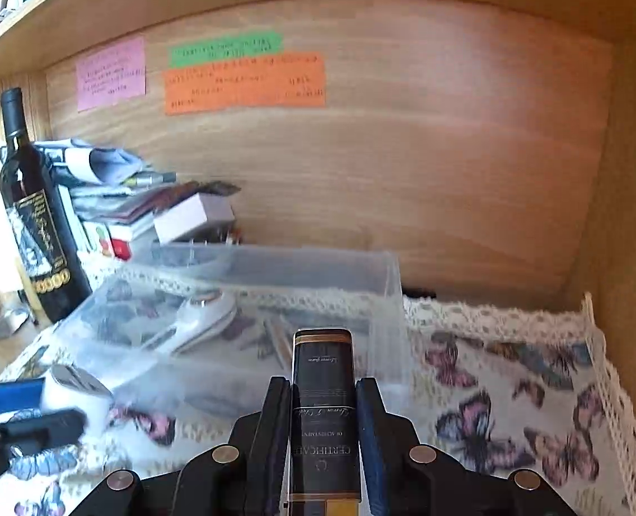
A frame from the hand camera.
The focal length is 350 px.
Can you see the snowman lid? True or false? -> false
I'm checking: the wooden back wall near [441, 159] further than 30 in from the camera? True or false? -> false
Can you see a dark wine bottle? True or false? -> true
